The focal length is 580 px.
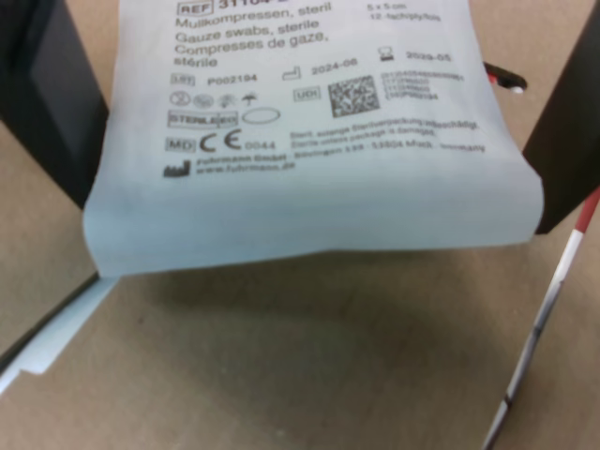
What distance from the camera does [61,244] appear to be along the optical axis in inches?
4.60

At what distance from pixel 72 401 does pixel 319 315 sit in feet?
0.151

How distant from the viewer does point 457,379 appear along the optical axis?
10.4 cm

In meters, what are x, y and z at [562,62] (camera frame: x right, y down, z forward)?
(0.063, -0.039, 0.141)

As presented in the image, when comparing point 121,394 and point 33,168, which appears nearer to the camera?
point 121,394

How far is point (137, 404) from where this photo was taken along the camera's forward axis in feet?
0.335

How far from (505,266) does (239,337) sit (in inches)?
2.11

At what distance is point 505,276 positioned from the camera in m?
0.113

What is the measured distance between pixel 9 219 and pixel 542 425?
109 mm

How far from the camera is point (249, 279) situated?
0.113 metres

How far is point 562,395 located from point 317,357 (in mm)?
44

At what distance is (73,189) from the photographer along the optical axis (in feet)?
0.338

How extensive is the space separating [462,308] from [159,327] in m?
0.057

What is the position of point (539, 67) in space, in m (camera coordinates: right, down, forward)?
(0.057, -0.038, 0.140)

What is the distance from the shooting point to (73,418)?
101 mm

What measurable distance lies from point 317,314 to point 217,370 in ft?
0.069

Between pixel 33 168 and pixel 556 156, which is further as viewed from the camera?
pixel 33 168

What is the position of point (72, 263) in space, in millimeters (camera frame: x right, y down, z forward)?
(-45, 8, 115)

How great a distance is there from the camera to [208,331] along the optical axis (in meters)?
0.108

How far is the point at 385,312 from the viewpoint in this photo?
11.0 cm
